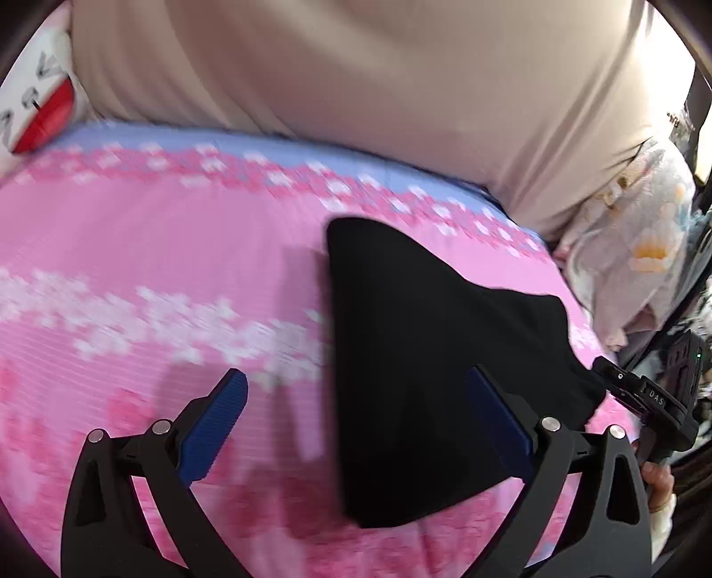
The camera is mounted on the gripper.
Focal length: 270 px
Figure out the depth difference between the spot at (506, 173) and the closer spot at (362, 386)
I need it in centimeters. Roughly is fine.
Approx. 30 cm

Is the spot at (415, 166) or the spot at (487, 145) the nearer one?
The spot at (487, 145)

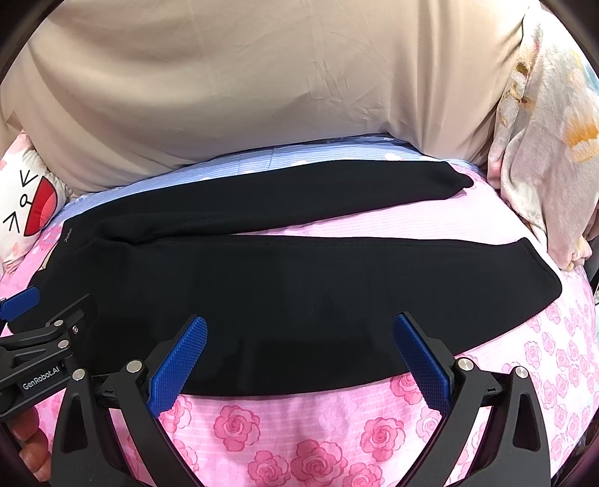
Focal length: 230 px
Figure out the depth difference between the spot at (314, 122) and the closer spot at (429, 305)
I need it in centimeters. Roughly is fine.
Approx. 17 cm

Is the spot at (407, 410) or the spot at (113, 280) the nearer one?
The spot at (407, 410)

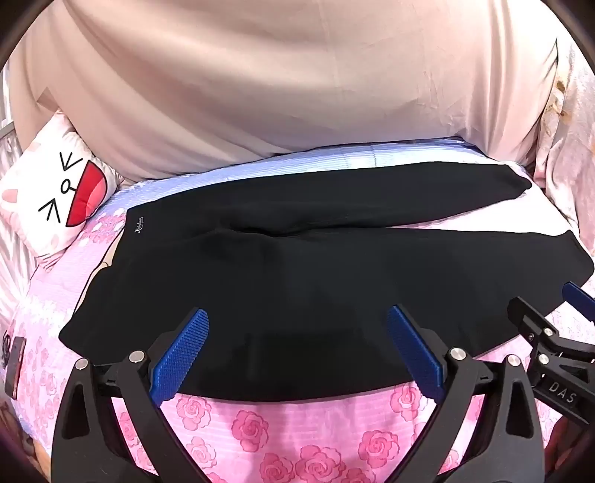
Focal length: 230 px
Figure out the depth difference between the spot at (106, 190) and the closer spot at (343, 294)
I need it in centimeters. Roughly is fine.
Approx. 27 cm

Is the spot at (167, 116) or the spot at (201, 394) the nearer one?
The spot at (201, 394)

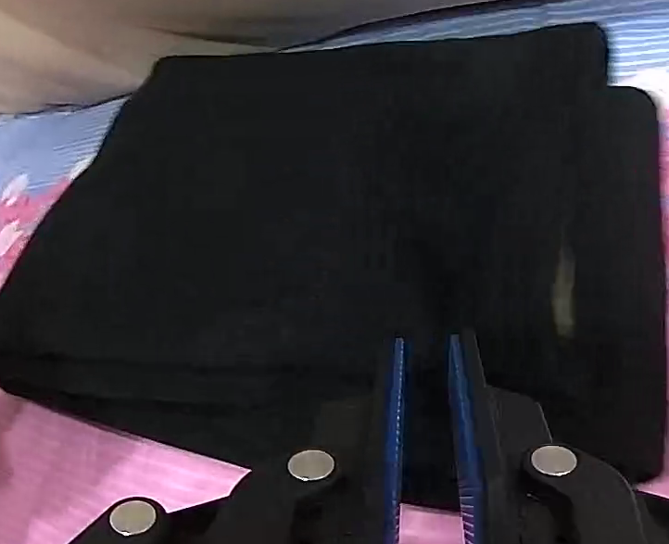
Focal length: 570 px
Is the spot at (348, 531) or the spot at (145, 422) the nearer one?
The spot at (348, 531)

